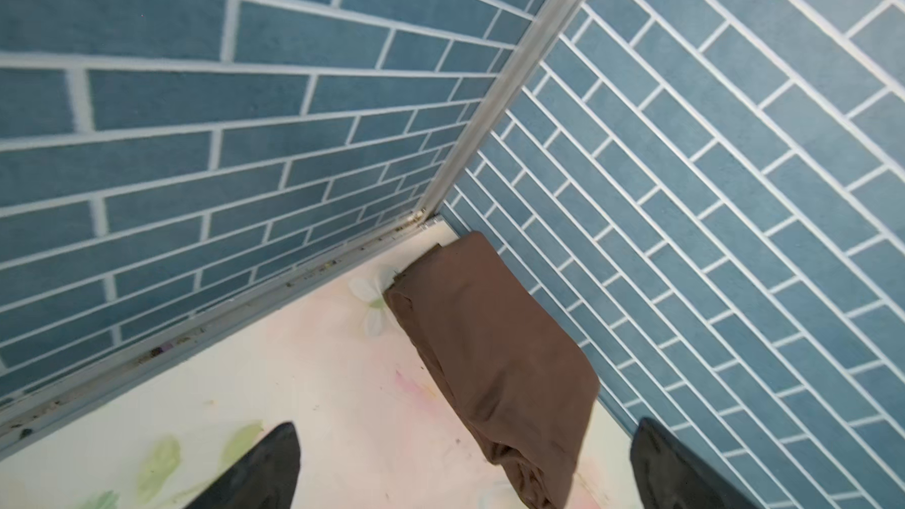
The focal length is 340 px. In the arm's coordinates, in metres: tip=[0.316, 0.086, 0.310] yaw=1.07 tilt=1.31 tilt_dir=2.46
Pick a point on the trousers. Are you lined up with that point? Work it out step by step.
Trousers: pixel (491, 353)
Going straight down, the gripper lands: below the image
Error right in the image: about 0.230 m
Error up in the image: about 0.191 m
Image right, in the arm's axes = (cos(yaw), sin(yaw)) = (cos(1.07), sin(1.07)) = (0.480, 0.877)
Image up, in the arm's axes = (-sin(yaw), cos(yaw)) = (-0.877, 0.480)
Move = error right * image right + error up * image up = 0.230 * (0.480, 0.877) + 0.191 * (-0.877, 0.480) = (-0.057, 0.293) m
Goal = tip + move = (0.316, 0.086) + (-0.057, 0.293) = (0.259, 0.379) m
Distance to move = sqrt((-0.057)^2 + 0.293^2) = 0.298 m
Lined up (within 0.02 m)? 0.298 >= 0.02, so no
